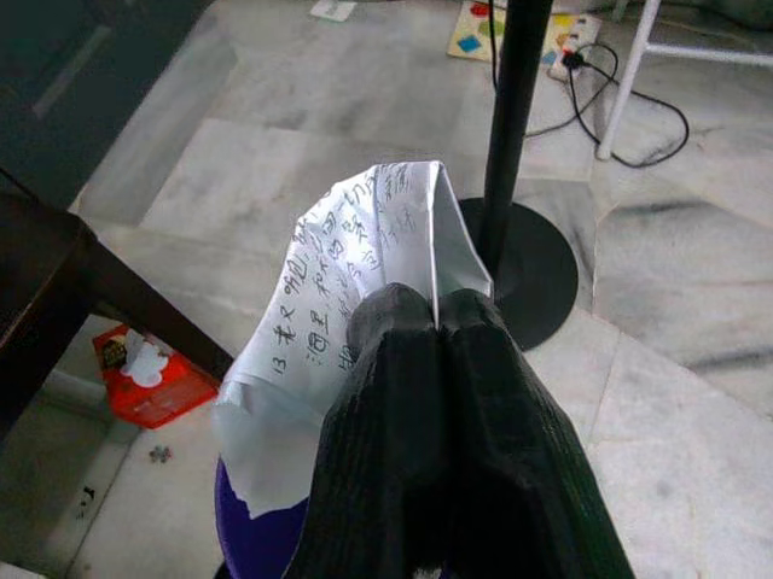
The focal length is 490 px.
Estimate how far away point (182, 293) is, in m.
0.852
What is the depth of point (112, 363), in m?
0.693
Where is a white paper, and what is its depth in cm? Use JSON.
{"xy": [388, 226], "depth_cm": 11.8}
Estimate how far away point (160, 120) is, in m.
1.038
